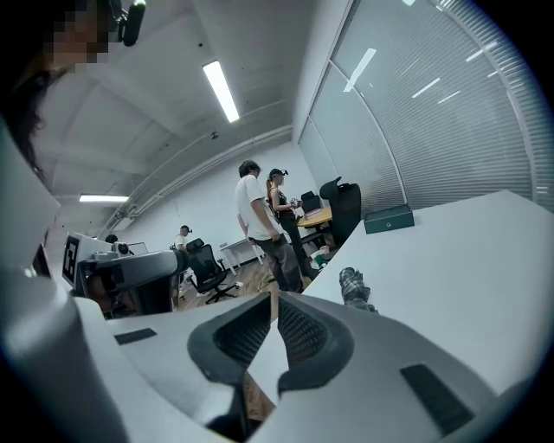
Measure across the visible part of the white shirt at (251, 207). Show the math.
Actual size ~ 64.0 cm
Endpoints: (238, 181), (268, 239)
Size in pixels = sqrt((268 - 238)**2 + (239 - 181)**2) = 65 px
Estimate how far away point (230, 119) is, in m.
1.745
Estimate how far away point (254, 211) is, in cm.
122.5
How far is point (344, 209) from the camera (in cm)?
101.7
